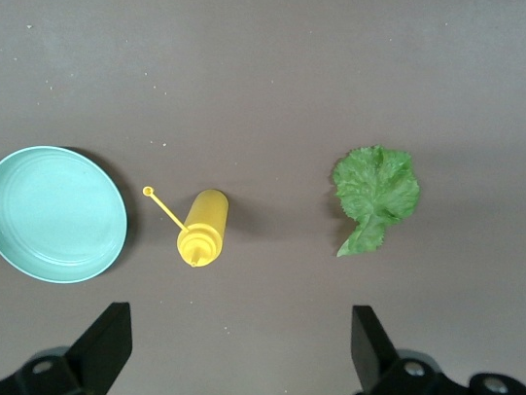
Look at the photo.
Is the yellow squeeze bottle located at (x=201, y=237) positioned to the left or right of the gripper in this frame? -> Pretty sure it's left.
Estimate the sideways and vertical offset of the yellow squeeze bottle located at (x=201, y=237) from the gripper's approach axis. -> Aligning the claw with the yellow squeeze bottle located at (x=201, y=237) in the gripper's frame takes 5.7 cm left and 2.9 cm down.
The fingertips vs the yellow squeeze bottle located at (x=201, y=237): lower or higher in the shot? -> The fingertips are lower in the shot.
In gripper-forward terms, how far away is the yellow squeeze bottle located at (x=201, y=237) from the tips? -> The yellow squeeze bottle located at (x=201, y=237) is 22.2 cm ahead.
